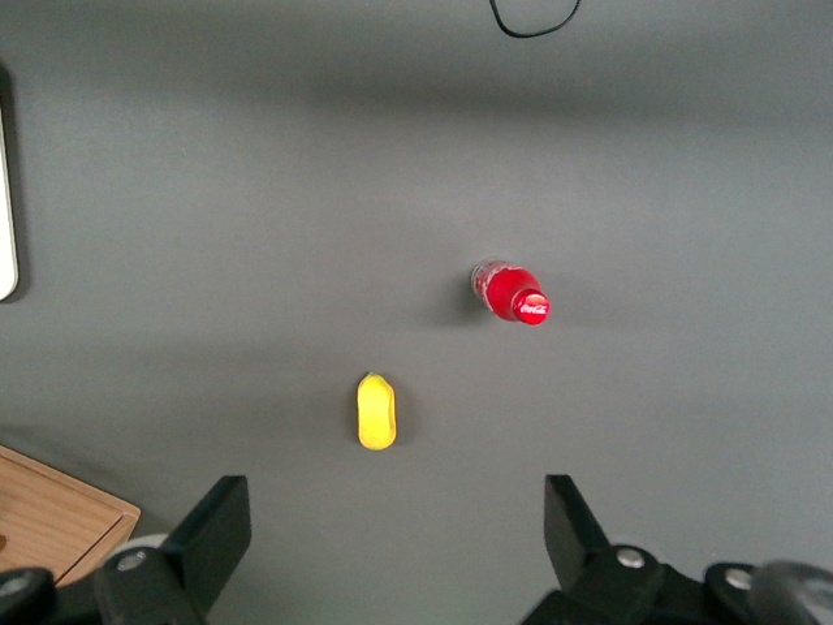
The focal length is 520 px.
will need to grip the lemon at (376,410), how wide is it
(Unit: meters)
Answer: 0.044 meters wide.
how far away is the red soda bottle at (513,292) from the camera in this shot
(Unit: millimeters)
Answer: Approximately 456 millimeters.
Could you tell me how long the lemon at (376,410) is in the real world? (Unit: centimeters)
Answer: It comes to about 8.6 centimeters.
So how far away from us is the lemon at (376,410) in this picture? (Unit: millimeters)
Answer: The lemon at (376,410) sits about 566 millimeters away.
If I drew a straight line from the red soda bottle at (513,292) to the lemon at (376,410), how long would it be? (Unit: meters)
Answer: ~0.212 meters
